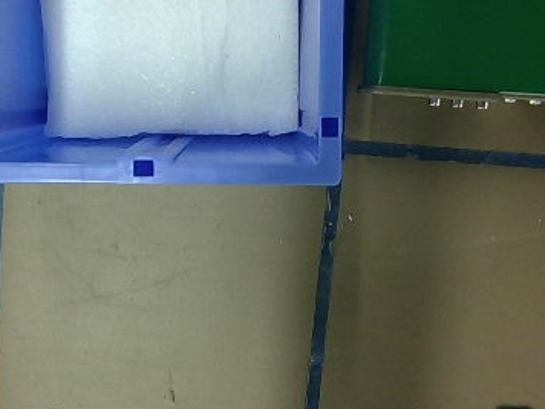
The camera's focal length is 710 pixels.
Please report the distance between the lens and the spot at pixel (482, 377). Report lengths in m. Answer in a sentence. In this image, the depth of the spot at pixel (482, 377) is roughly 0.531 meters.
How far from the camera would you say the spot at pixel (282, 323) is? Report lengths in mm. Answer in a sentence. The spot at pixel (282, 323) has a depth from the camera of 516 millimeters.
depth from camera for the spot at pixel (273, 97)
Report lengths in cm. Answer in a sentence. Measured from the camera, the spot at pixel (273, 97) is 45.8 centimeters away.
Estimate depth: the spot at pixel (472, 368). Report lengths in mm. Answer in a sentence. The range from the camera to the spot at pixel (472, 368) is 529 millimeters.
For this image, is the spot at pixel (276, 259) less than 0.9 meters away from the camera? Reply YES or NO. YES
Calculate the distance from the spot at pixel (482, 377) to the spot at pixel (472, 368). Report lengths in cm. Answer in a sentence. The estimated distance from the spot at pixel (472, 368) to the spot at pixel (482, 377) is 1.1 centimeters.
